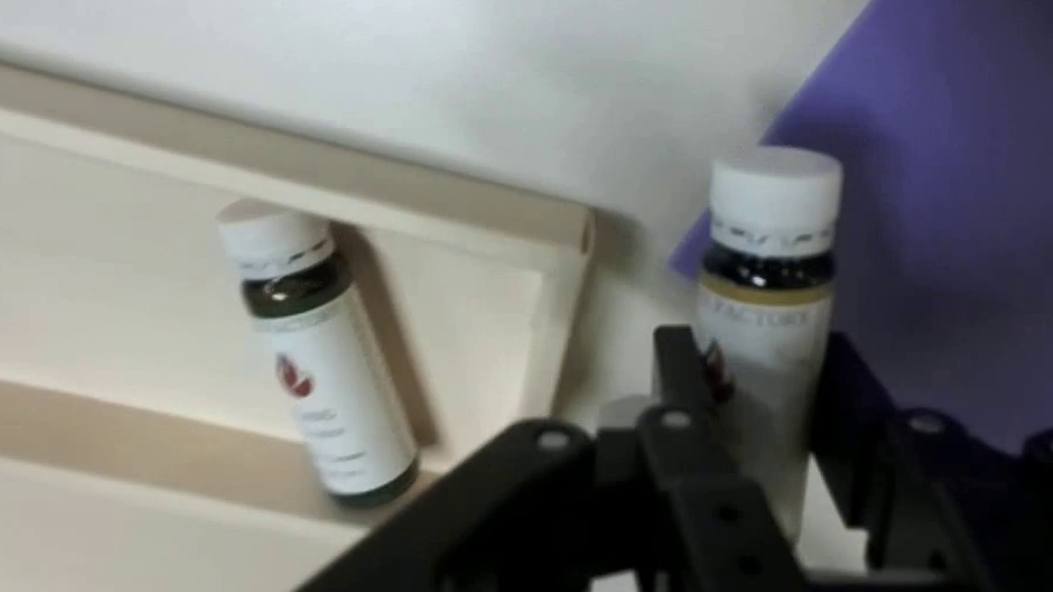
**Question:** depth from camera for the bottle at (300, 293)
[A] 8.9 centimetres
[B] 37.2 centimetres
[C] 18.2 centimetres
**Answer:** C

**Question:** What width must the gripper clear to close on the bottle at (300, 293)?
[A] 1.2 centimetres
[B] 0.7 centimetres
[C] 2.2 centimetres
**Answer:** C

